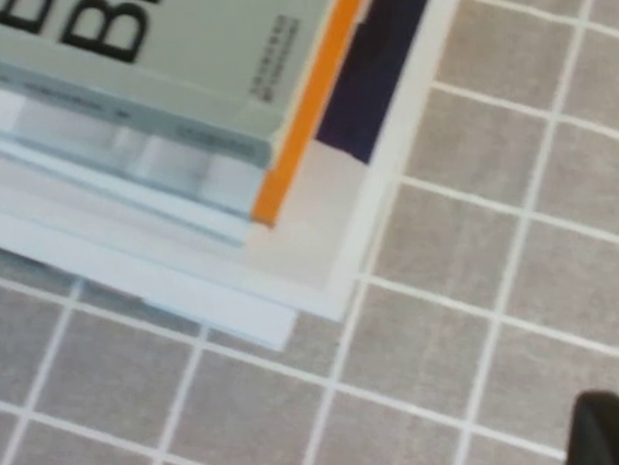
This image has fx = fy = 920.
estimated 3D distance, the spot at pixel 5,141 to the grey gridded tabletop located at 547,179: 7.5 inches.
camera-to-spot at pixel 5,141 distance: 10.8 inches.
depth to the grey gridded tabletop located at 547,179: 13.4 inches.
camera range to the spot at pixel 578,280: 13.1 inches.
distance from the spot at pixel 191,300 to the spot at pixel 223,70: 2.9 inches.
